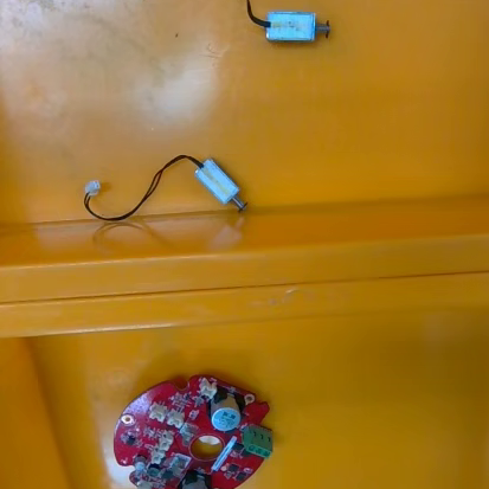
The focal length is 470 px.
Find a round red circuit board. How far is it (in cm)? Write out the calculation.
Position in the image: (191, 439)
Endpoints: (130, 482), (255, 394)
Size in pixels = √((255 - 130)² + (482 - 394)²) = 153 px
Real size ≈ 9.5 cm
Distance = focal length × real size / size in pixels = 470 × 9.5 / 153 = 29.2 cm
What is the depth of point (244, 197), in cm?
23.5
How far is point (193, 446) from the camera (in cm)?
27.7
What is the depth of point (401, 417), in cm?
28.2
